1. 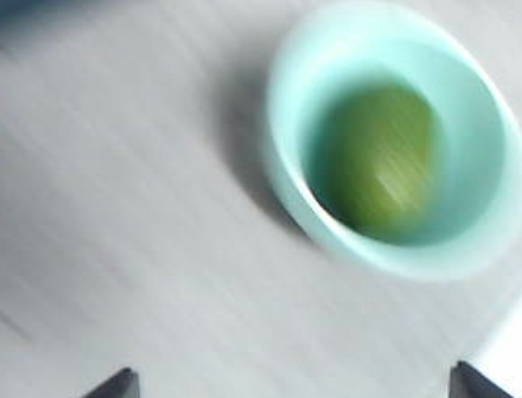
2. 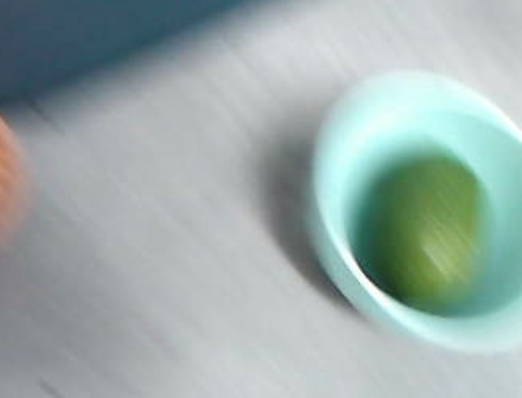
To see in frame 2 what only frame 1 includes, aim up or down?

down

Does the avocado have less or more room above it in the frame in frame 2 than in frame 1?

more

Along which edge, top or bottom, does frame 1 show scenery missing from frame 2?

bottom

